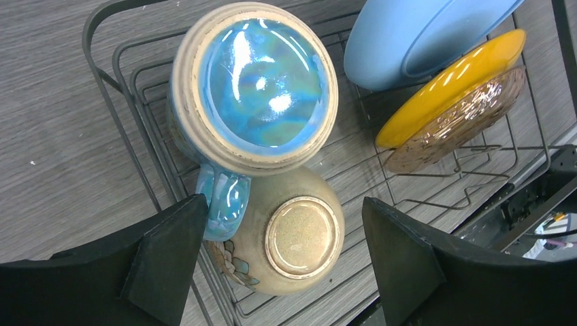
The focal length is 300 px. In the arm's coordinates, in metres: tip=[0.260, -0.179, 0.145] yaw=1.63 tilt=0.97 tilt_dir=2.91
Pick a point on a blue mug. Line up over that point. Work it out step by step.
Blue mug: at (253, 93)
Where the gripper would land: (252, 193)
Offset right in the image ≈ -0.018 m
Offset up in the image ≈ 0.050 m
Image right, in the arm's axes = (cos(yaw), sin(yaw)) = (cos(1.63), sin(1.63)) = (-0.059, 0.998)
Image up, in the arm's axes = (-sin(yaw), cos(yaw)) = (-0.998, -0.059)
Move = offset right × image right + offset up × image up = -0.018 × (-0.059, 0.998) + 0.050 × (-0.998, -0.059) = (-0.049, -0.021) m
Goal = tip + move = (0.260, -0.179) + (-0.049, -0.021) = (0.211, -0.200) m
Distance to move = √((-0.049)² + (-0.021)²) = 0.053 m
Lined up to begin with (within 0.02 m)? 0.053 ≥ 0.02, so no
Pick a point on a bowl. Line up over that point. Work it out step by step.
Bowl: at (277, 257)
Where the gripper would land: (252, 193)
Offset right in the image ≈ 0.014 m
Offset up in the image ≈ -0.043 m
Image right, in the arm's axes = (cos(yaw), sin(yaw)) = (cos(1.63), sin(1.63)) = (-0.059, 0.998)
Image up, in the arm's axes = (-sin(yaw), cos(yaw)) = (-0.998, -0.059)
Move = offset right × image right + offset up × image up = 0.014 × (-0.059, 0.998) + (-0.043) × (-0.998, -0.059) = (0.042, 0.017) m
Goal = tip + move = (0.260, -0.179) + (0.042, 0.017) = (0.302, -0.162) m
Distance to move = √(0.042² + 0.017²) = 0.045 m
Lined up to begin with (within 0.02 m)? 0.045 ≥ 0.02, so no
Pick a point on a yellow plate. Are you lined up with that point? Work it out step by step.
Yellow plate: at (491, 59)
Where the gripper would land: (252, 193)
Offset right in the image ≈ 0.165 m
Offset up in the image ≈ 0.098 m
Image right, in the arm's axes = (cos(yaw), sin(yaw)) = (cos(1.63), sin(1.63)) = (-0.059, 0.998)
Image up, in the arm's axes = (-sin(yaw), cos(yaw)) = (-0.998, -0.059)
Move = offset right × image right + offset up × image up = 0.165 × (-0.059, 0.998) + 0.098 × (-0.998, -0.059) = (-0.108, 0.159) m
Goal = tip + move = (0.260, -0.179) + (-0.108, 0.159) = (0.152, -0.020) m
Distance to move = √((-0.108)² + 0.159²) = 0.192 m
Lined up (within 0.02 m)? 0.192 ≥ 0.02, so no
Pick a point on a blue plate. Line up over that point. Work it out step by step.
Blue plate: at (411, 35)
Where the gripper would land: (252, 193)
Offset right in the image ≈ 0.104 m
Offset up in the image ≈ 0.111 m
Image right, in the arm's axes = (cos(yaw), sin(yaw)) = (cos(1.63), sin(1.63)) = (-0.059, 0.998)
Image up, in the arm's axes = (-sin(yaw), cos(yaw)) = (-0.998, -0.059)
Move = offset right × image right + offset up × image up = 0.104 × (-0.059, 0.998) + 0.111 × (-0.998, -0.059) = (-0.117, 0.097) m
Goal = tip + move = (0.260, -0.179) + (-0.117, 0.097) = (0.143, -0.082) m
Distance to move = √((-0.117)² + 0.097²) = 0.152 m
Lined up to begin with (within 0.02 m)? 0.152 ≥ 0.02, so no
